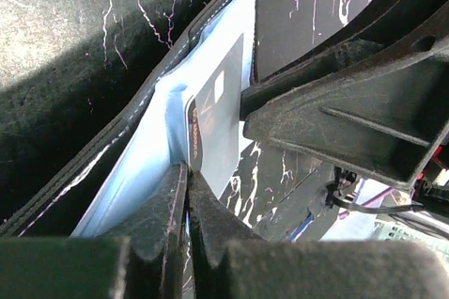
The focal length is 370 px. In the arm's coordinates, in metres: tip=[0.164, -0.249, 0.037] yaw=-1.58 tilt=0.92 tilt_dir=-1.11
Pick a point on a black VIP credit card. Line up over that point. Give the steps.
Black VIP credit card: pixel (213, 112)
Going straight down, the gripper lands at: (147, 155)
Offset right in the image ~ 0.019 m
Offset up in the image ~ 0.021 m
Image right, in the arm's axes = (cos(yaw), sin(yaw)) = (cos(-1.58), sin(-1.58)) = (-0.009, -1.000)
Image up, in the arm's axes = (-sin(yaw), cos(yaw)) = (1.000, -0.009)
Move = offset right * image right + offset up * image up = 0.019 * (-0.009, -1.000) + 0.021 * (1.000, -0.009) = (0.021, -0.019) m
Goal = tip + move = (0.164, -0.249) + (0.021, -0.019) = (0.185, -0.268) m
Length of the move = sqrt(0.021**2 + (-0.019)**2) = 0.028 m
Lined up before the move (within 0.02 m)? 0.028 >= 0.02, so no
